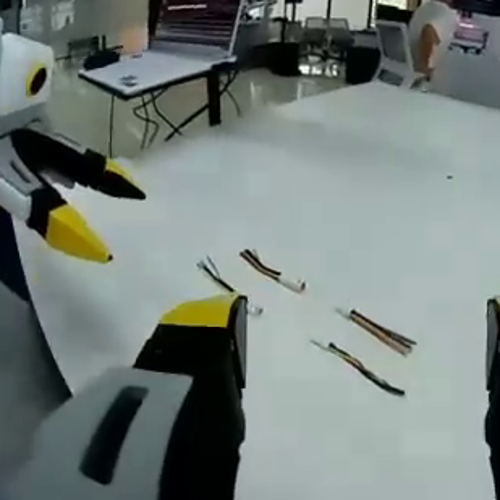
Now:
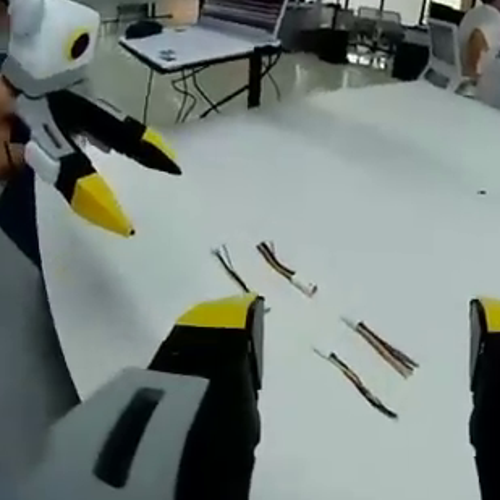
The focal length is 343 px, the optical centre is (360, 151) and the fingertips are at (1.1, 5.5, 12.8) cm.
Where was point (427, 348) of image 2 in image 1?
[426, 327]
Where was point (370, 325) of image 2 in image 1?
[362, 312]
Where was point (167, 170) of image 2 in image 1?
[132, 197]
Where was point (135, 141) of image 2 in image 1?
[98, 172]
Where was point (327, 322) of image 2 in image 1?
[321, 315]
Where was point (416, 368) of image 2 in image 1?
[414, 345]
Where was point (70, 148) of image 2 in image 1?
[38, 182]
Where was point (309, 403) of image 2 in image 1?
[316, 393]
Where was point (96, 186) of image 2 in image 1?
[69, 216]
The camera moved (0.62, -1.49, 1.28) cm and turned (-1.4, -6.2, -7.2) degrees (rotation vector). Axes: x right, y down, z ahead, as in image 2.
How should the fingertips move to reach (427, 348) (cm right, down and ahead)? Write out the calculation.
Match in image 1: (426, 327)
Lens distortion: too large to triangulate
Estimated depth ≈ 27.2 cm
Right of the camera ≈ 6.1 cm
Down from the camera ≈ 18.1 cm
From the fingertips = (right, down, depth) - fingertips = (6.1, 18.1, 27.2) - (1.1, 5.5, 12.8) = (5.0, 12.6, 14.4) cm
Between the fingers? no
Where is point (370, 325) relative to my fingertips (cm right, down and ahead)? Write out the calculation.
Match in image 1: (362, 312)
Lens distortion: too large to triangulate
Estimated depth ≈ 29.0 cm
Right of the camera ≈ 0.9 cm
Down from the camera ≈ 16.3 cm
From the fingertips = (right, down, depth) - fingertips = (0.9, 16.3, 29.0) - (1.1, 5.5, 12.8) = (-0.2, 10.8, 16.2) cm
Between the fingers? no
